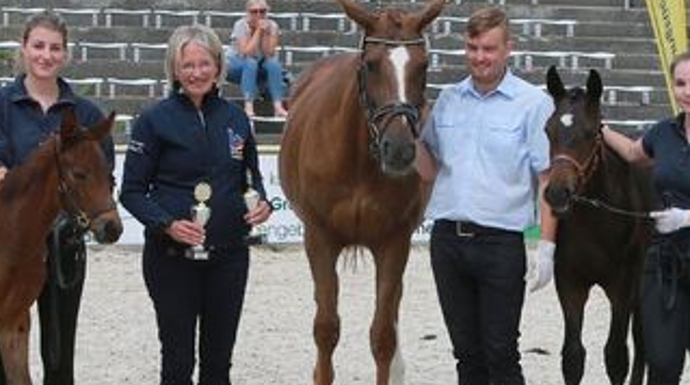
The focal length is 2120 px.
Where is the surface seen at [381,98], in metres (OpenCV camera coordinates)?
(0.17, -0.43, 9.63)

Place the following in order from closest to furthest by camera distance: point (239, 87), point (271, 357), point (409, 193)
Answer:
1. point (409, 193)
2. point (271, 357)
3. point (239, 87)

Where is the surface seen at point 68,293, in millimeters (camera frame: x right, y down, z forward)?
(-1150, 419, 8786)

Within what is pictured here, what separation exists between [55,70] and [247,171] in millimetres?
993

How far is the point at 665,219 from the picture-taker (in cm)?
896

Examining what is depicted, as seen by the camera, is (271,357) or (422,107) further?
(271,357)

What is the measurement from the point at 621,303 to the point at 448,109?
3.99 feet

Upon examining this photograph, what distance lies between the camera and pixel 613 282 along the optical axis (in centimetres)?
963

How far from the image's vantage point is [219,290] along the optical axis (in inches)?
355

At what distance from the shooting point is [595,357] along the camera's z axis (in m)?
13.0

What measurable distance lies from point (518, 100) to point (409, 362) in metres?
3.87

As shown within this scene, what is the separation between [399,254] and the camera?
10670 mm

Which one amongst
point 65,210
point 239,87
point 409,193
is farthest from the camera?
point 239,87

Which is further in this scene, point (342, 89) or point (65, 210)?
point (342, 89)

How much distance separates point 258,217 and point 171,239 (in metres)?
0.39

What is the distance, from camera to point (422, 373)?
1251 cm

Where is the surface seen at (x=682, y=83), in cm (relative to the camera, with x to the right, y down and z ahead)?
(144, -47, 915)

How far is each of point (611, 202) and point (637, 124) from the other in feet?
42.9

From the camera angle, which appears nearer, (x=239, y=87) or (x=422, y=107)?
(x=422, y=107)

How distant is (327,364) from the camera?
10471 mm

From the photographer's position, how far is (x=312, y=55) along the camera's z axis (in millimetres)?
22061

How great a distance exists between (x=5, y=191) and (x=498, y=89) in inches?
88.4

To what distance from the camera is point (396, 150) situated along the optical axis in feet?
30.8
